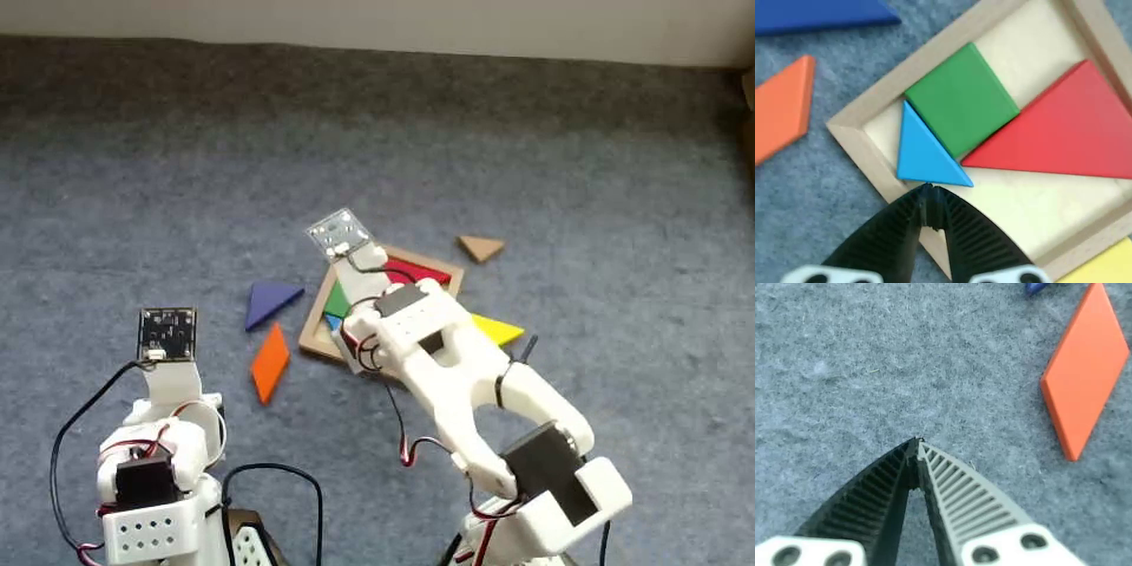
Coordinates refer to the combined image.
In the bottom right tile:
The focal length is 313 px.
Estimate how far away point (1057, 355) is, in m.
0.125
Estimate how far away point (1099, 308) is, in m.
0.126
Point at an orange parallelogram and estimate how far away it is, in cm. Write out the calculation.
Pixel: (1087, 367)
Edge pixels: (1054, 353), (1114, 384)
Size in pixels = √((1114 - 1054)² + (384 - 353)²) = 68 px
Actual size ≈ 2.6 cm
Distance = focal length · actual size / size in pixels = 313 · 2.6 / 68 = 12.0 cm
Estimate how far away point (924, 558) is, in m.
0.129
